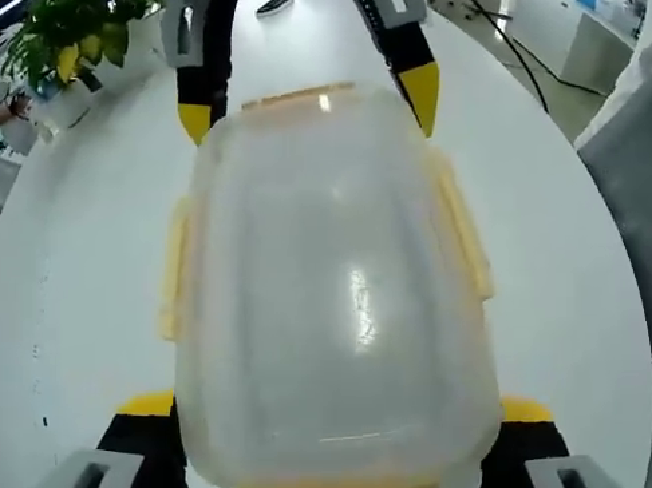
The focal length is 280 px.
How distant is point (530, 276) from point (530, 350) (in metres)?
0.05

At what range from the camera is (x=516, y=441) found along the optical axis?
0.179 ft

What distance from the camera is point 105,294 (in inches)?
7.37

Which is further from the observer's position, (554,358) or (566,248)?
(566,248)

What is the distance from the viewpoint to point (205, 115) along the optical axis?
5.17 inches

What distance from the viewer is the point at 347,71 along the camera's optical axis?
259 millimetres

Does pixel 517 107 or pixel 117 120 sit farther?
pixel 117 120

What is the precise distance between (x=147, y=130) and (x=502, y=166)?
37.8 cm

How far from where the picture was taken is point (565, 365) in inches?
4.52

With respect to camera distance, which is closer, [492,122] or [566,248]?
[566,248]

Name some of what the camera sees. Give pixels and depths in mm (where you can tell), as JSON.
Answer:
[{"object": "clear container", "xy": [334, 292]}, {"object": "plant", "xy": [82, 23]}, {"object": "white table", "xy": [557, 202], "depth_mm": 163}]

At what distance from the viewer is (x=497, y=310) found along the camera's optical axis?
139mm

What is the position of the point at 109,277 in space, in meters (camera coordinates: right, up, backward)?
(-0.191, -0.025, -0.194)

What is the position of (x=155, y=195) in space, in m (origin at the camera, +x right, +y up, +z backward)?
(-0.154, 0.046, -0.222)

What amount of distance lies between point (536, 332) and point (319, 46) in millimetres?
377

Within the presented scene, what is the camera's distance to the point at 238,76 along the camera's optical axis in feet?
0.95

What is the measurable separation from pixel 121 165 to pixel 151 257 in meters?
0.16

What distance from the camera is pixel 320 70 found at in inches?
10.52
